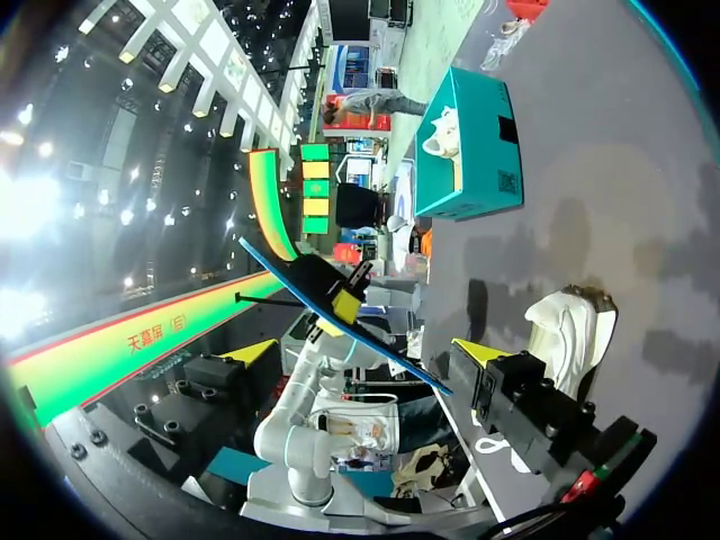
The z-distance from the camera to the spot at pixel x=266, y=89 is 21.3 feet.
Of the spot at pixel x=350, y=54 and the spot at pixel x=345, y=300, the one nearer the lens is the spot at pixel x=345, y=300.
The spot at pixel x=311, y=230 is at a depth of 27.1 feet.
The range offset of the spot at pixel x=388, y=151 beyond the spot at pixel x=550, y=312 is 23.5 feet.
